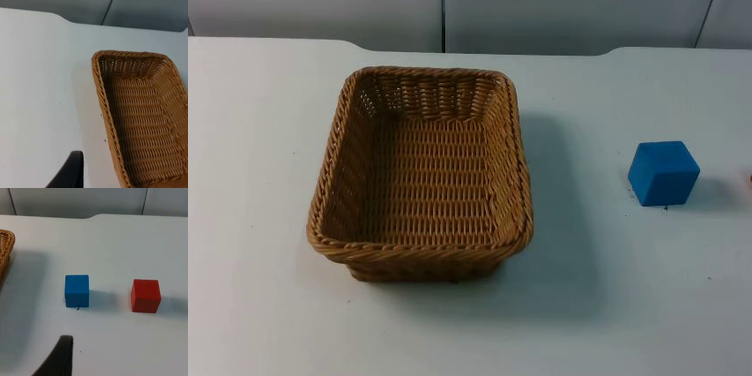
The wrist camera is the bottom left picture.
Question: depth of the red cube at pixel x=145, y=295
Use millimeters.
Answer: 467 millimeters.

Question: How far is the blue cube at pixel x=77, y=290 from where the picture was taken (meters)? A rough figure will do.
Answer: Its depth is about 0.47 meters.

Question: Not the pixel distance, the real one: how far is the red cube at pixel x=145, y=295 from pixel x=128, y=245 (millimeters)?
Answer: About 209 millimeters apart.

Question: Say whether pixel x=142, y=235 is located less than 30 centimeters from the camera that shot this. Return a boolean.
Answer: false

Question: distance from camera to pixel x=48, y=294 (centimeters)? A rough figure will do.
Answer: Around 52 centimeters.

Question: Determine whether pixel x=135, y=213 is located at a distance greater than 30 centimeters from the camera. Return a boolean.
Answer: true

